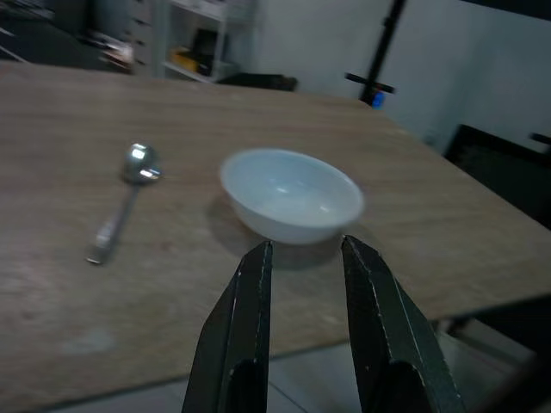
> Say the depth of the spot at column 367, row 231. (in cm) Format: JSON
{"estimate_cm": 39.1}
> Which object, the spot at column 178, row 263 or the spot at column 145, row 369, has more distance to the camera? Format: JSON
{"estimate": "spot at column 178, row 263"}
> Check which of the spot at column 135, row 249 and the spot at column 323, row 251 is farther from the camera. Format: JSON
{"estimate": "spot at column 323, row 251"}
